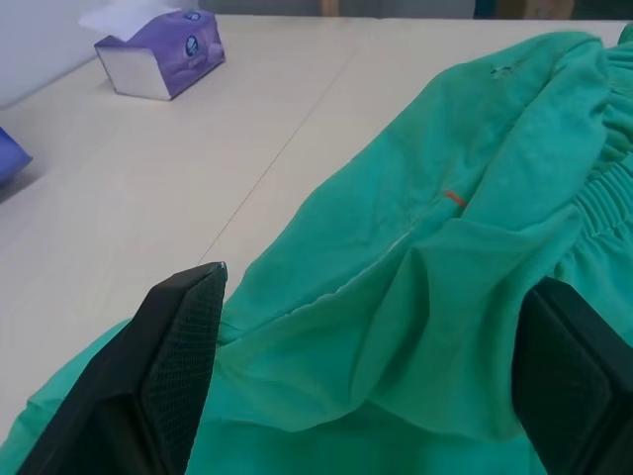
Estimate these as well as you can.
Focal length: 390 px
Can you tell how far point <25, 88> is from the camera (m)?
0.523 m
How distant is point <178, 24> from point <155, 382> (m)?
0.492 m
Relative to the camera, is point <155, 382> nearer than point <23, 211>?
Yep
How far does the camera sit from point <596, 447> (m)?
0.062 m
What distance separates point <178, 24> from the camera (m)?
0.449 m
